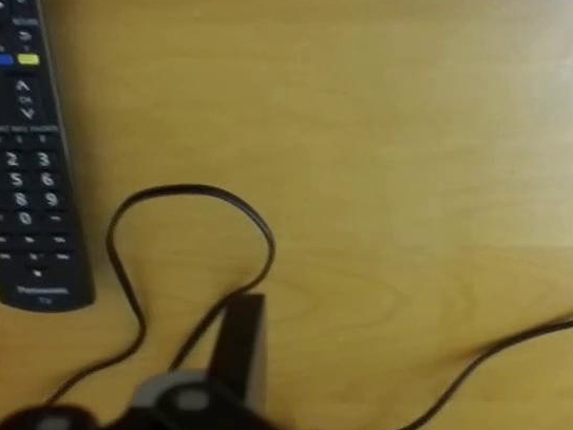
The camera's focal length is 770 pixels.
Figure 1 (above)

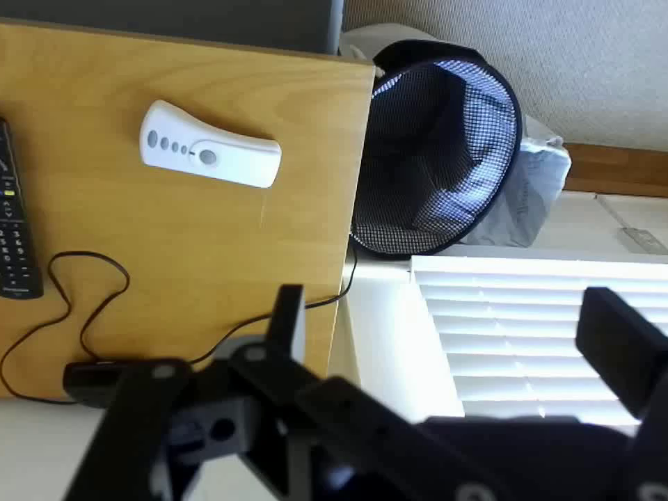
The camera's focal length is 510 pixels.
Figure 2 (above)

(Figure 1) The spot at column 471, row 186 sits 39.1 centimetres from the camera.
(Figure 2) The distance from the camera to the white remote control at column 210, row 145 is 48.0 centimetres.
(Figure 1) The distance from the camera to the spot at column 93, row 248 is 41.7 centimetres.
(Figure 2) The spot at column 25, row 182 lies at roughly 52.6 centimetres from the camera.
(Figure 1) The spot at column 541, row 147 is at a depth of 37.8 centimetres.
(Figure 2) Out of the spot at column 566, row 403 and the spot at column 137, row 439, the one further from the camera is the spot at column 566, row 403.
